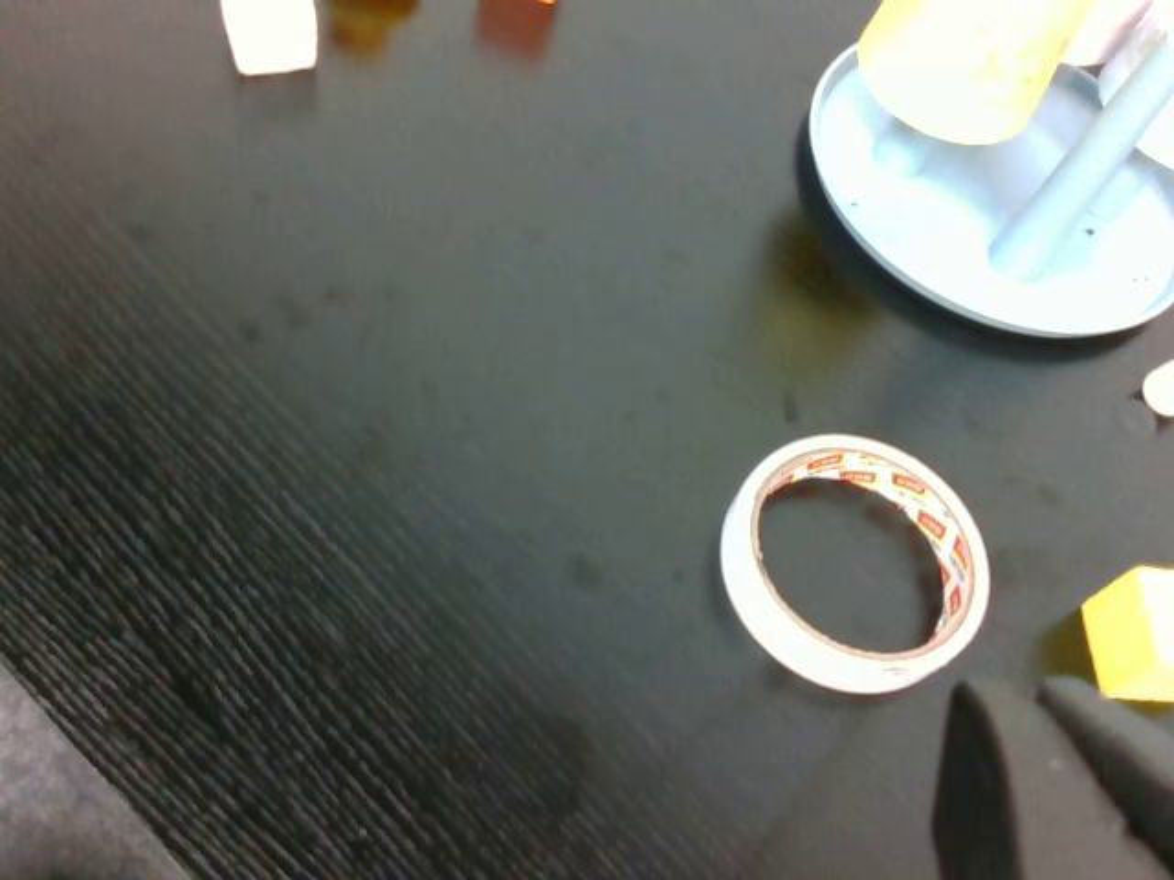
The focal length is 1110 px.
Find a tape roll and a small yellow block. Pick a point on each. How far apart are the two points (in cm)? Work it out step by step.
Tape roll: pixel (874, 466), depth ≈ 39.8 cm
Small yellow block: pixel (1127, 615), depth ≈ 37.5 cm
Offset across the image ≈ 9.2 cm
Depth offset = 39.8 − 37.5 = 2.3 cm
Distance = √(offset across the image² + depth offset²) = √(9.2² + 2.3²) = 9.5 cm
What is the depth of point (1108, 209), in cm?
49.2
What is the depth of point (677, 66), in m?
0.497
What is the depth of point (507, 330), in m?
0.411
